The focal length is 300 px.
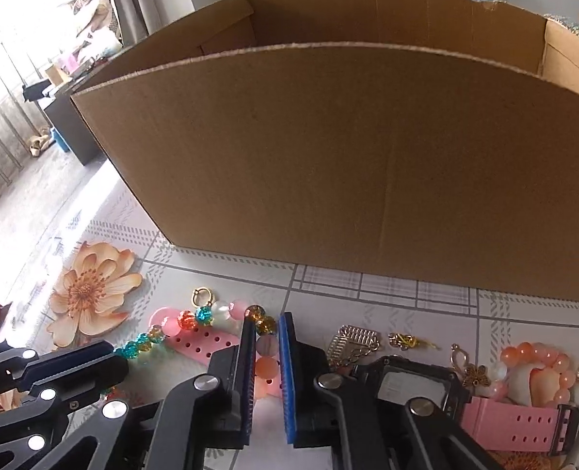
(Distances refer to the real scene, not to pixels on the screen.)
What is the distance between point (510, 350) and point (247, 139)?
0.490 feet

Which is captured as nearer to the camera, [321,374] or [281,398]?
[321,374]

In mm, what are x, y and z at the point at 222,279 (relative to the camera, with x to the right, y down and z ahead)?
(-37, 25, 163)

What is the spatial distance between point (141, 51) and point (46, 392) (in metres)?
0.178

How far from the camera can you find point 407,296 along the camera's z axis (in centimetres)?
14.1

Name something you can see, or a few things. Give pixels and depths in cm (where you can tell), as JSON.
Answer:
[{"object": "pink watch", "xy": [506, 420]}, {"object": "cardboard box", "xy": [365, 165], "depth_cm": 8.8}]

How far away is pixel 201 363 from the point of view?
5.26 inches

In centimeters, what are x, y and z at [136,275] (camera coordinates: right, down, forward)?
(-9.9, 2.6, 17.3)

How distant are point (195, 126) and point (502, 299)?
16.6 centimetres

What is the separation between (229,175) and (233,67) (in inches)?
1.82

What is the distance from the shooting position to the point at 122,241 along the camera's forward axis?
19.3cm

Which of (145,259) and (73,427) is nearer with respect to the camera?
(73,427)

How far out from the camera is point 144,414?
0.066 m

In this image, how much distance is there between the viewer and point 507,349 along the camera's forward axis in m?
0.109

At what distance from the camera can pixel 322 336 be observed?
13.6 cm

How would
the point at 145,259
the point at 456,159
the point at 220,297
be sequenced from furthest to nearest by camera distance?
the point at 145,259 → the point at 220,297 → the point at 456,159

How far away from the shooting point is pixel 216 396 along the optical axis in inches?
2.94

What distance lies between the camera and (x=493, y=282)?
121mm
